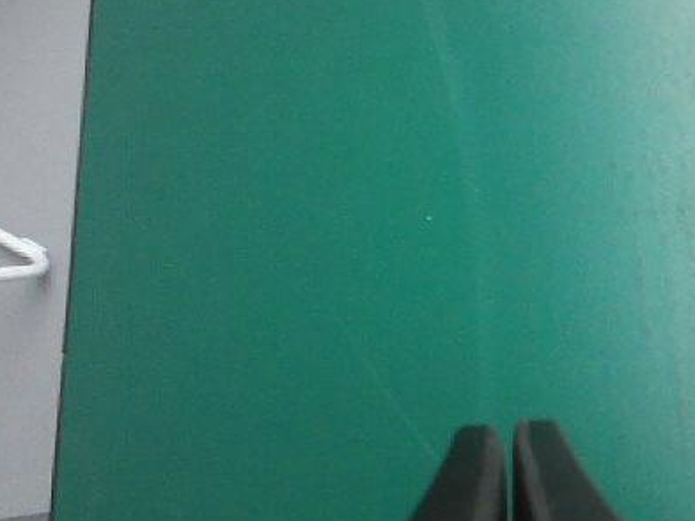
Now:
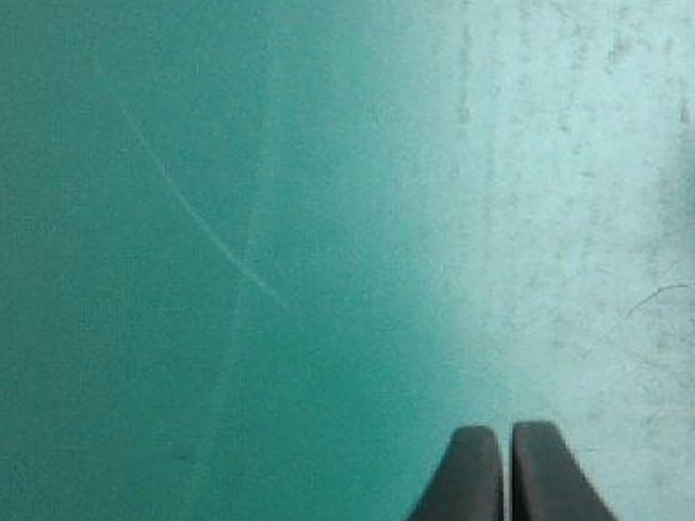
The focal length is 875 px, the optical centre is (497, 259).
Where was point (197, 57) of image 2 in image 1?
[424, 318]
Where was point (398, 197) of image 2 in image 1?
[597, 414]
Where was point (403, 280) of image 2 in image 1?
[612, 491]
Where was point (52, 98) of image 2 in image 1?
[321, 368]
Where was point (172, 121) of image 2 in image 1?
[409, 373]
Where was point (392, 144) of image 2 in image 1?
[587, 367]
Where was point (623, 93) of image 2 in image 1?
out of view
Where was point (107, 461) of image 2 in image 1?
out of view
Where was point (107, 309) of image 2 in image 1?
out of view
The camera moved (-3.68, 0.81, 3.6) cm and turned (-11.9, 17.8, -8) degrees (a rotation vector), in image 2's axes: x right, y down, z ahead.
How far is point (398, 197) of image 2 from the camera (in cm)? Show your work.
Match in image 1: (597, 414)
Lens distortion: small
With the camera's turn undone = (597, 414) rotated by (11.9, -17.8, 8) degrees = (313, 224)
Shift in x = 313 - 398 = -85 px
Pixels from centre = 313 - 497 = -184 px
Depth = (focal length * move right - pixels from centre * move ahead) / shift = (875 * (-3.68) - (-184) * 3.6) / (-85) = (-3220 - (-662.4)) / (-85) = -2557.6 / (-85) = 30.1 cm
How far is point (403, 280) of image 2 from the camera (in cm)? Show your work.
Match in image 1: (612, 491)
Lens distortion: small
With the camera's turn undone = (612, 491) rotated by (11.9, -17.8, 8) degrees = (318, 299)
Shift in x = 318 - 403 = -85 px
Pixels from centre = 318 - 497 = -179 px
Depth = (focal length * move right - pixels from centre * move ahead) / shift = (875 * (-3.68) - (-179) * 3.6) / (-85) = (-3220 - (-644.4)) / (-85) = -2575.6 / (-85) = 30.3 cm
